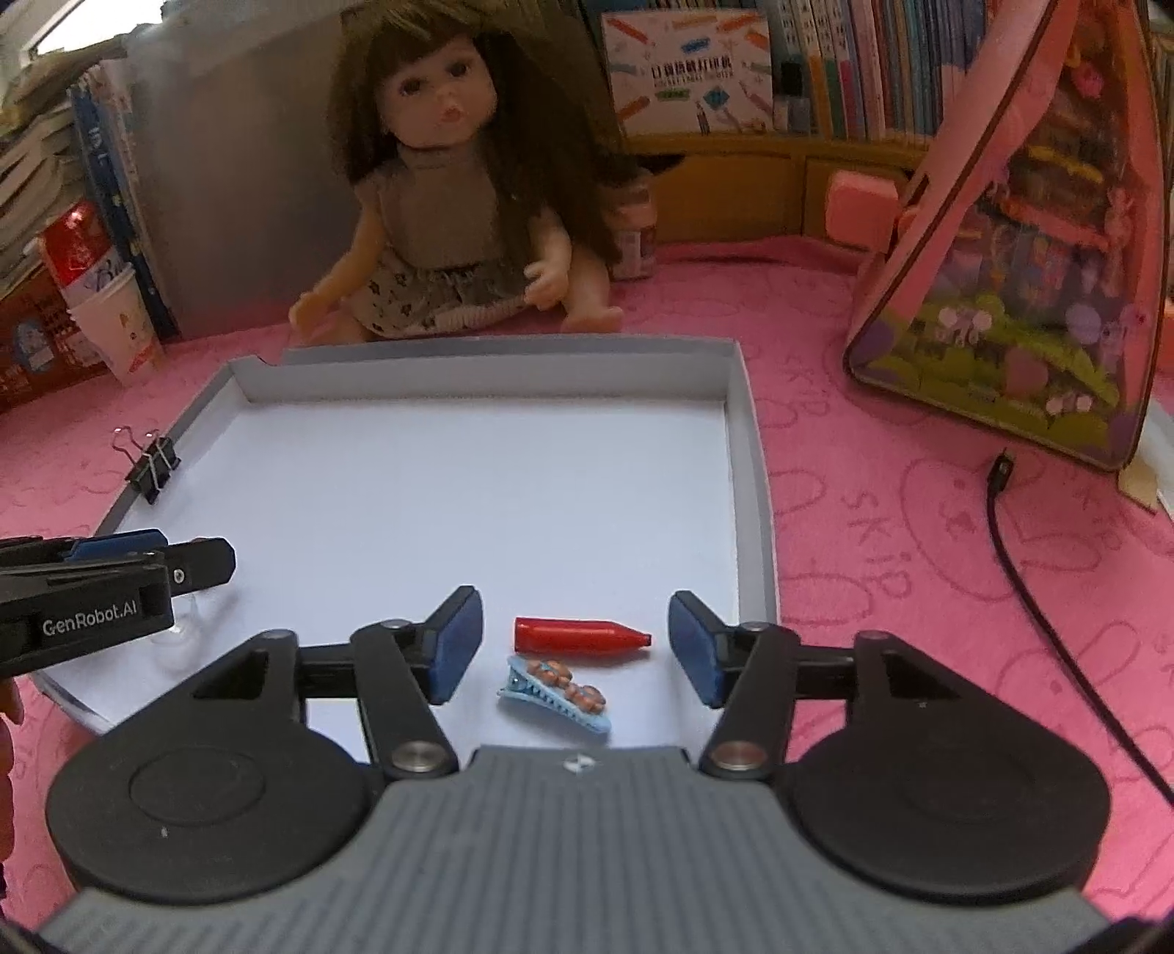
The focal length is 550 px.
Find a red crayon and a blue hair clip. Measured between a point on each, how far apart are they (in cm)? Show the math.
Red crayon: at (548, 637), depth ≈ 17.3 cm
Blue hair clip: at (544, 684), depth ≈ 15.8 cm
Difference across the image ≈ 1.1 cm
Depth difference = 17.3 - 15.8 = 1.5 cm
Distance = sqrt(difference across the image^2 + depth difference^2) = sqrt(1.1^2 + 1.5^2) = 1.9 cm
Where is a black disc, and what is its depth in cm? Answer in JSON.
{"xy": [968, 809], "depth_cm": 3.8}
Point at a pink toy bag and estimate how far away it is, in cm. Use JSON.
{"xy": [1012, 279], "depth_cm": 18.5}
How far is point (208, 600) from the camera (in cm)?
20.2
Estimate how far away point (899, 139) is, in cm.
33.4
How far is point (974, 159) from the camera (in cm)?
15.3
